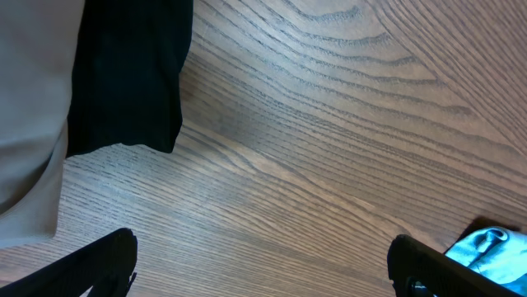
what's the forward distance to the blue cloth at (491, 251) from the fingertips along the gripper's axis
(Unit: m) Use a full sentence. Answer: Along where the gripper points, the separation between its tips and the blue cloth at (491, 251) is 0.139 metres.
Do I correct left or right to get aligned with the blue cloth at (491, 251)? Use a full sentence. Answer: To reach the blue cloth at (491, 251), the hand has to go right.
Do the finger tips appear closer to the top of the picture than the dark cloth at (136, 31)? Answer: No.
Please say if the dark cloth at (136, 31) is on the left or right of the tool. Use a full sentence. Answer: Measured against the claw, the dark cloth at (136, 31) lies left.
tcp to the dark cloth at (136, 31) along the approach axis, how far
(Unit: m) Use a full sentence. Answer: The fingertips would draw even with the dark cloth at (136, 31) after a forward move of 0.041 metres.
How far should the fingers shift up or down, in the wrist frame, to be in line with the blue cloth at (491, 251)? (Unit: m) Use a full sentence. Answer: The vertical component of the blue cloth at (491, 251)'s offset from the gripper axis, in the wrist image, is 0.153 metres down.
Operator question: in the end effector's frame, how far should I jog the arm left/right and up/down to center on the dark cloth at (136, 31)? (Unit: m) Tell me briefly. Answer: Move the gripper 0.049 metres left and 0.068 metres up.
